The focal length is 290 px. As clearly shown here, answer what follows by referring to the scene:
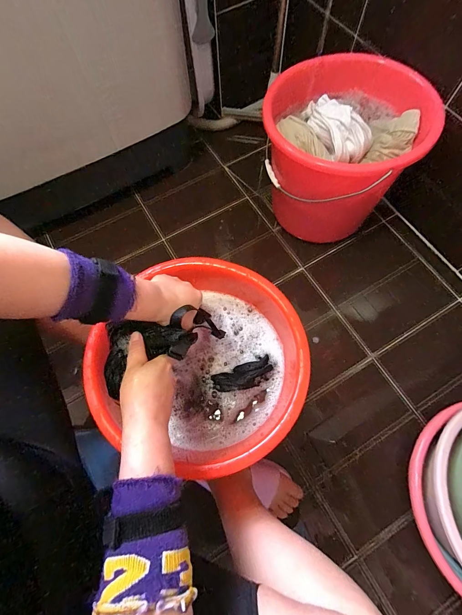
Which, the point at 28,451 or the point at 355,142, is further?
the point at 355,142

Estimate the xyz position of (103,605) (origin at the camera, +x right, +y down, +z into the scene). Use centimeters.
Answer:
(-9.9, 23.1, 22.2)

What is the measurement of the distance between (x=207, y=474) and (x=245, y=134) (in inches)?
42.11

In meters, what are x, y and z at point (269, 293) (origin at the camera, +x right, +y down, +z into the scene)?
(0.065, -0.023, 0.483)

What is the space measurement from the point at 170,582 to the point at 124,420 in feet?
0.478

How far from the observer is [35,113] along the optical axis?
23.46 inches

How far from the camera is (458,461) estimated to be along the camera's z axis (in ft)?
1.706

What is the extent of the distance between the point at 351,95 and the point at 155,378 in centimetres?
80.6

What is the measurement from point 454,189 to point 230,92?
76.9 centimetres

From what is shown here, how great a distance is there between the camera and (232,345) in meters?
0.553

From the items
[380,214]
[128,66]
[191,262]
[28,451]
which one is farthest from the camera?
[380,214]

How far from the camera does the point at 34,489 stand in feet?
1.203

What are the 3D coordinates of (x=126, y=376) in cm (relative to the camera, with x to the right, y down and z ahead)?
(-12.6, 8.4, 34.7)

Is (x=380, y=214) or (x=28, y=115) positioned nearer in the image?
(x=28, y=115)

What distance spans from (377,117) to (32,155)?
0.819 m

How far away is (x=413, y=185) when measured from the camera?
800mm

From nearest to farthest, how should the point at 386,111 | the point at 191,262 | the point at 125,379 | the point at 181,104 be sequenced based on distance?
the point at 125,379 < the point at 191,262 < the point at 386,111 < the point at 181,104

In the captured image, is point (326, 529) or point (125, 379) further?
point (326, 529)

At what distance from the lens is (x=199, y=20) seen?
70.6 cm

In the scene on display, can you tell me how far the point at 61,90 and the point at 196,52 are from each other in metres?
0.400

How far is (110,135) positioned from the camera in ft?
2.275

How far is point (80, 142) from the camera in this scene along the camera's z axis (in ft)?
2.232

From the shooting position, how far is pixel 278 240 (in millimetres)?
848
